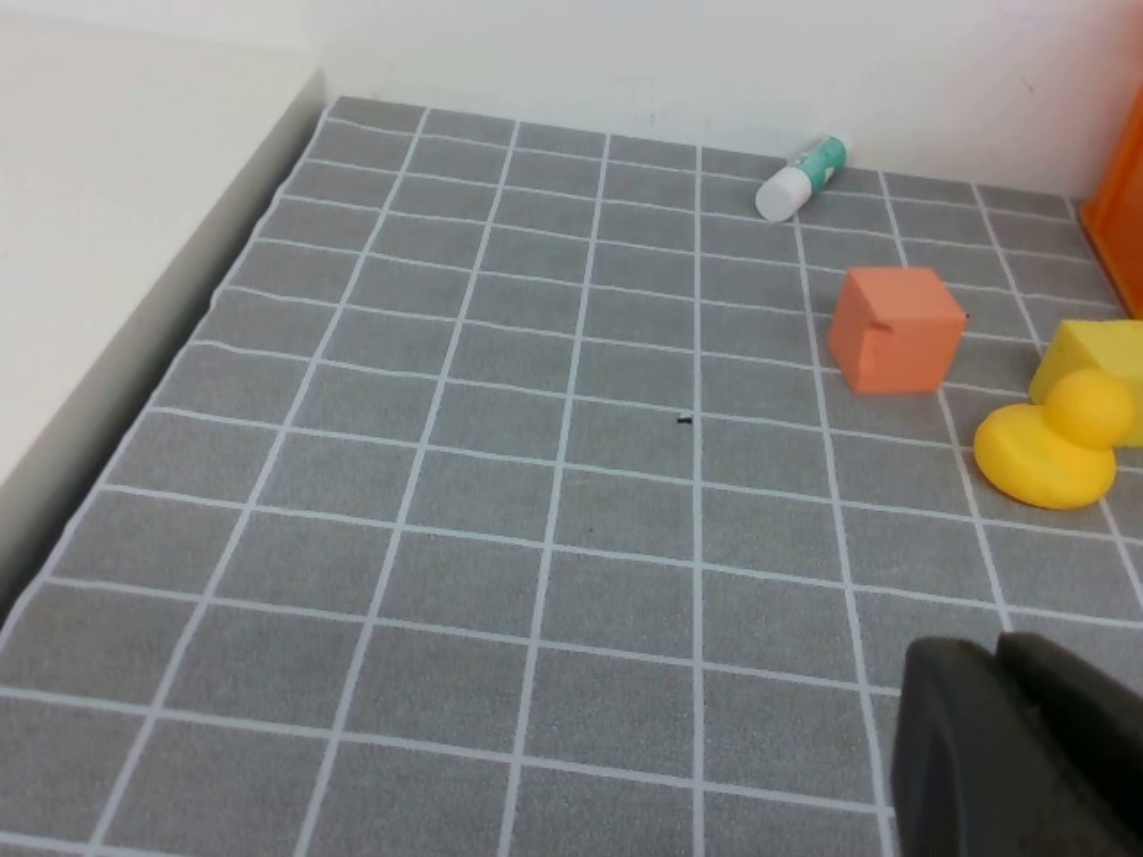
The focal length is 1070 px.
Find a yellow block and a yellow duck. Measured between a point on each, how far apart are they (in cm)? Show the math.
Yellow block: pixel (1109, 347), depth ≈ 39.8 cm
Yellow duck: pixel (1045, 454), depth ≈ 37.2 cm
Gap in the image plane ≈ 5.2 cm
Depth gap = 39.8 - 37.2 = 2.6 cm
Total distance = √(gap in the image plane² + depth gap²) = √(5.2² + 2.6²) = 5.8 cm
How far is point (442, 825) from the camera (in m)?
0.271
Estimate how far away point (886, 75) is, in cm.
54.8
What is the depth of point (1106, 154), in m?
0.561
